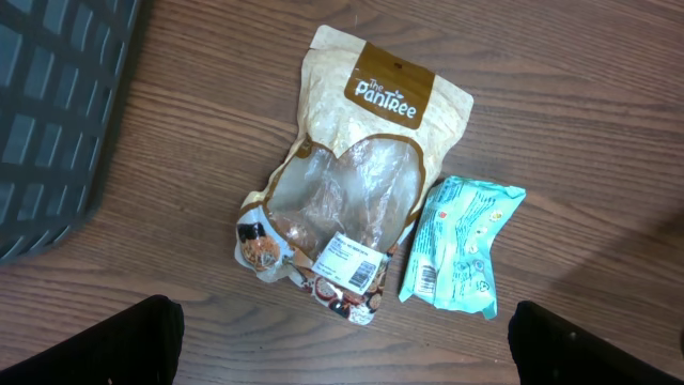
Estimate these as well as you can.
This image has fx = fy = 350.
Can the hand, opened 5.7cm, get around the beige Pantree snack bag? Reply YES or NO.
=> NO
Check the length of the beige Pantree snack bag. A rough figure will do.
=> approx. 21cm
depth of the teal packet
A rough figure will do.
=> approx. 29cm
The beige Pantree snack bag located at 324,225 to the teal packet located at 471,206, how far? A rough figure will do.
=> approx. 12cm
